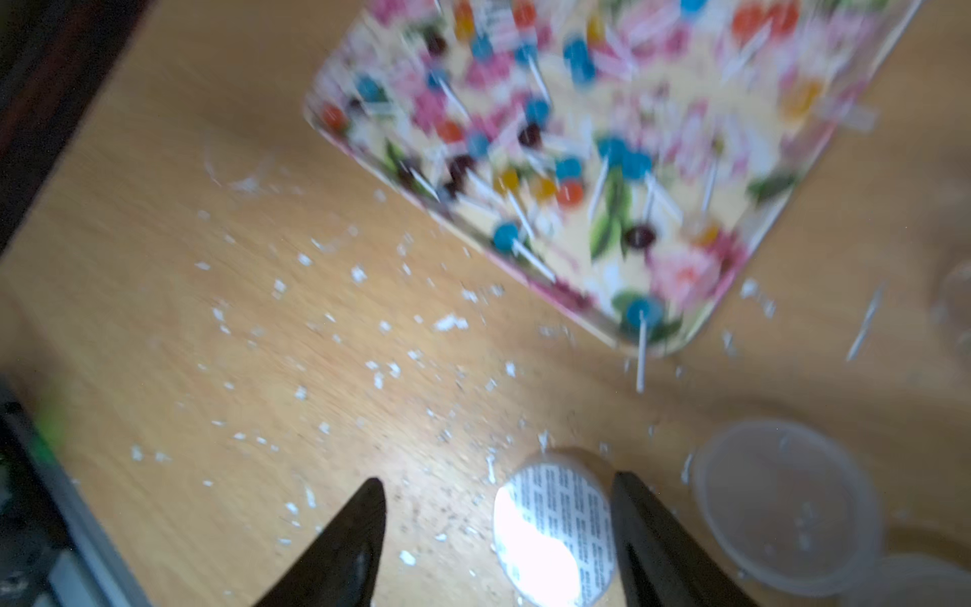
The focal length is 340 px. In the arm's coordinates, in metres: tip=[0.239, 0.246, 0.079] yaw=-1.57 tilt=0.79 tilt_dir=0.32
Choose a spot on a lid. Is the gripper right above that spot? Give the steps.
Lid: at (557, 530)
Where the gripper would land: (537, 459)
Gap right in the picture ≈ 0.008 m
Gap up in the picture ≈ -0.027 m
Picture right, in the arm's axes = (cos(yaw), sin(yaw)) = (cos(-1.57), sin(-1.57)) = (0.001, -1.000)
Picture up, in the arm's axes = (-sin(yaw), cos(yaw)) = (1.000, 0.001)
Move = gap right · picture right + gap up · picture up = 0.008 · (0.001, -1.000) + (-0.027) · (1.000, 0.001) = (-0.027, -0.008) m
Target = tip + move = (0.239, 0.246) + (-0.027, -0.008) = (0.212, 0.238) m
Distance to move = √((-0.027)² + (-0.008)²) = 0.028 m
Lined up (within 0.02 m)? 0.028 ≥ 0.02, so no
